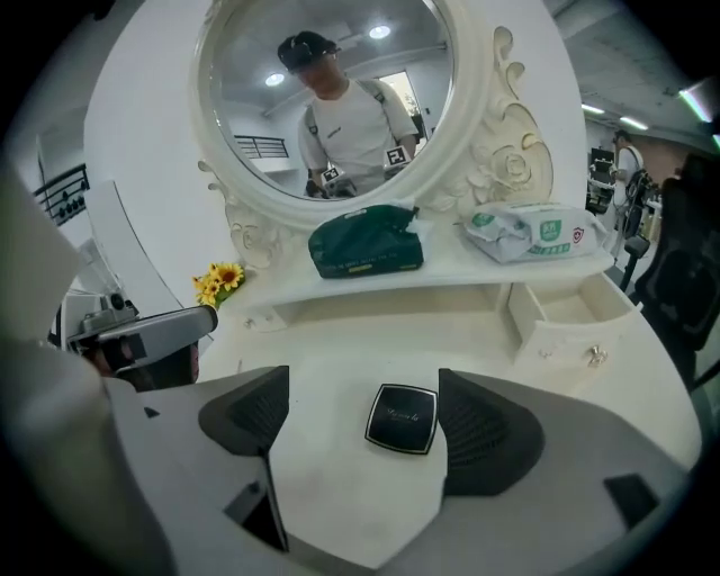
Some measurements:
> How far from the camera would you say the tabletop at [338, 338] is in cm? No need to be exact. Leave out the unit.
28
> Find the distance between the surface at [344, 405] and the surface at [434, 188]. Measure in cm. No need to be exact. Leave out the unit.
32
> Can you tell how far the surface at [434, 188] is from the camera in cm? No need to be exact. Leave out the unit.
22
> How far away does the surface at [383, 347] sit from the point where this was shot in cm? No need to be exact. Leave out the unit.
24
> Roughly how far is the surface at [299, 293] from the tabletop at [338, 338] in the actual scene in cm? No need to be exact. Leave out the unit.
10
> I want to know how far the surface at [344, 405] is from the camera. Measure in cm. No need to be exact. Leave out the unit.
18
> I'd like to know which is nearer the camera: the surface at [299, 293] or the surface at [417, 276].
surface at [417, 276]
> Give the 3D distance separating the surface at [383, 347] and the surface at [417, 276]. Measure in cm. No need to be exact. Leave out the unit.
11
